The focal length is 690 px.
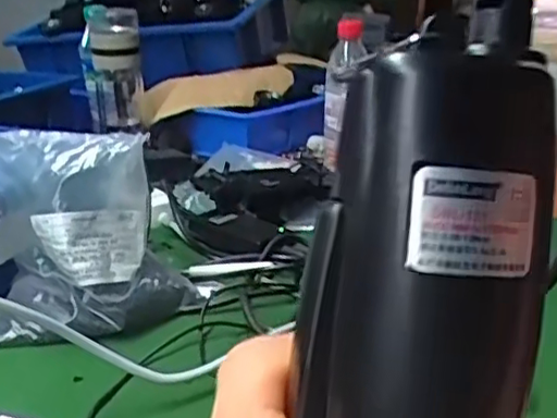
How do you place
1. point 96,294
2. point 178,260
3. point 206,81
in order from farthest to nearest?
point 206,81 > point 178,260 > point 96,294

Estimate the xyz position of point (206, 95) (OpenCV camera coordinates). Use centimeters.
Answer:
(-11.2, -17.7, 107.6)

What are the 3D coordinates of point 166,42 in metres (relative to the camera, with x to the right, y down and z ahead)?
(-0.191, -0.285, 1.193)

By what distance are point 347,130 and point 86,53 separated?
99.6 centimetres

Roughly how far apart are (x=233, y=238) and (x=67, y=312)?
20.6 cm

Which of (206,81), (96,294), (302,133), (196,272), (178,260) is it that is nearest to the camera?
(96,294)

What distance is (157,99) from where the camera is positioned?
1067 mm

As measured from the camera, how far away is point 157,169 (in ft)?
2.942

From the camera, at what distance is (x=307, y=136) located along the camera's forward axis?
118.1cm

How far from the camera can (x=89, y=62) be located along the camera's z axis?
1054 mm

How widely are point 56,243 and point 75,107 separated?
686 millimetres

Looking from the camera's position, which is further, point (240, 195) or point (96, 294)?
point (240, 195)

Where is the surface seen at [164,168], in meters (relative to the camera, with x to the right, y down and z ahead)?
(-0.147, -0.053, 0.902)

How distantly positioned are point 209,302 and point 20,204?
185 mm

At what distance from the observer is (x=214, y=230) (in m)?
0.756

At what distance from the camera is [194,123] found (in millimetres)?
1082

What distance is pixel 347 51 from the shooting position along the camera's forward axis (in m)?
0.982

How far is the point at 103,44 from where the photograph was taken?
101.4cm

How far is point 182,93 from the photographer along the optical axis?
1067mm

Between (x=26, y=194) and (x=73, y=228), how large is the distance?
2.65 inches

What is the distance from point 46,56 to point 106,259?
31.45 inches

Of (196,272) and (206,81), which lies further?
(206,81)

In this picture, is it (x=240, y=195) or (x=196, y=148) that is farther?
(x=196, y=148)
